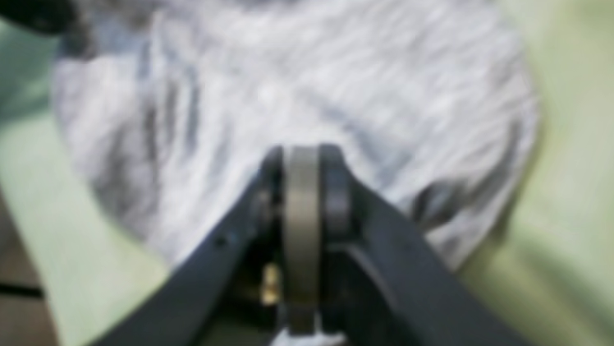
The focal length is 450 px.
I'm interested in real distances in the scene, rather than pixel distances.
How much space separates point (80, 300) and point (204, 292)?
20.6 cm

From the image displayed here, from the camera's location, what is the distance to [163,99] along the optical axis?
0.251m

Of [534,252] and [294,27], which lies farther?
[294,27]

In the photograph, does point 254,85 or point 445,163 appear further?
point 254,85

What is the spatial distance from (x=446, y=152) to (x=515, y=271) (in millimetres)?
52

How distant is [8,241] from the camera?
1393 mm

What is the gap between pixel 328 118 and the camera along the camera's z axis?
0.212 metres

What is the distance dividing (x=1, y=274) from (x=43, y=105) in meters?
1.333

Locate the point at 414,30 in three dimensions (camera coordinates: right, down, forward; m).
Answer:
(0.050, -0.065, 0.212)

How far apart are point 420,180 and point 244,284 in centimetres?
11.4

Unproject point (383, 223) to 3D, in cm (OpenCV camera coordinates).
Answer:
(1.5, 1.0, 8.8)

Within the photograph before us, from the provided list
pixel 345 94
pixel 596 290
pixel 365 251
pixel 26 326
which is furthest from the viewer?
pixel 26 326

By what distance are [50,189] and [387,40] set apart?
0.722 ft

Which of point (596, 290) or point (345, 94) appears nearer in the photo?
point (596, 290)

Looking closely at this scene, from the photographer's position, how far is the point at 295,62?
0.232 metres

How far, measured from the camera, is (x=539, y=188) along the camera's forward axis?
16.9cm

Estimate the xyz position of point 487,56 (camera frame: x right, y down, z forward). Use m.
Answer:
(0.077, -0.050, 0.195)

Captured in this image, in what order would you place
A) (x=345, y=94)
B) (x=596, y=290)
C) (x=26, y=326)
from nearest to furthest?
(x=596, y=290) < (x=345, y=94) < (x=26, y=326)

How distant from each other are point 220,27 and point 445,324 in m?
0.234

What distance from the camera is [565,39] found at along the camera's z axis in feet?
0.615

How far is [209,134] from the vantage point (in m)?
0.237

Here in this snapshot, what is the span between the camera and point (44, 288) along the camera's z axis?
0.255 metres

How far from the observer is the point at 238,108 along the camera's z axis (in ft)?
0.774
